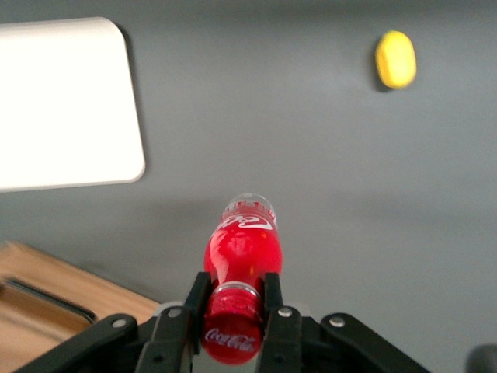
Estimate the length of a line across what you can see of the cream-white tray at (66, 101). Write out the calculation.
Real size: about 28.0 cm
Edges: (61, 20), (73, 186)
Size in pixels = sqrt((73 - 61)^2 + (186 - 20)^2) = 166 px
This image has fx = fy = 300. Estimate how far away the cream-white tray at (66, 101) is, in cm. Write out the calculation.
Distance from the camera = focal length * real size / size in pixels = 300 * 28.0 / 166 = 50.6 cm
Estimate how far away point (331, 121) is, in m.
0.523
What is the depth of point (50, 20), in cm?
48.5
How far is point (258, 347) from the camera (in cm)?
11.9
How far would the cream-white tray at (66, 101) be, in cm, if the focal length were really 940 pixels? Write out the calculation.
Distance from the camera = focal length * real size / size in pixels = 940 * 28.0 / 166 = 158.6 cm
